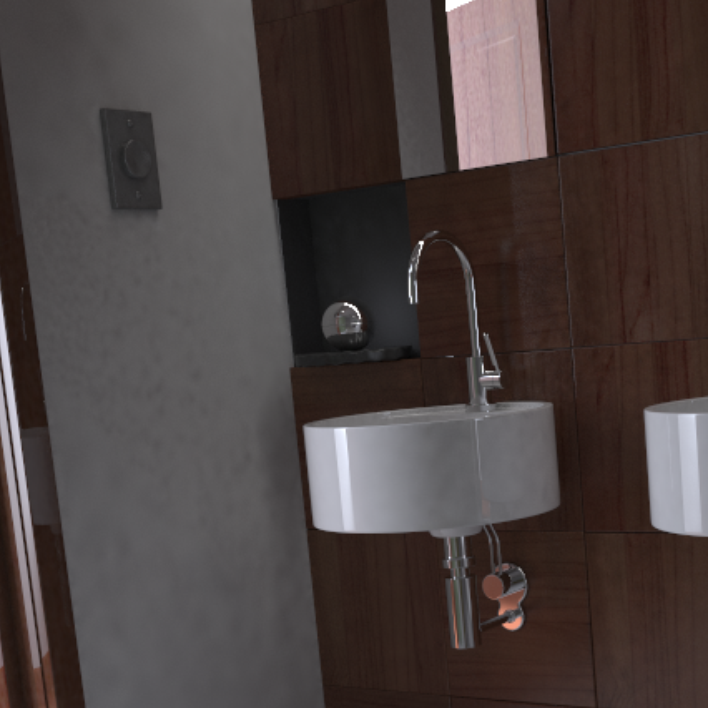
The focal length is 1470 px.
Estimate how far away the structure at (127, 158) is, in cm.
250.2
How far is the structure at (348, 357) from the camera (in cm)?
277.2
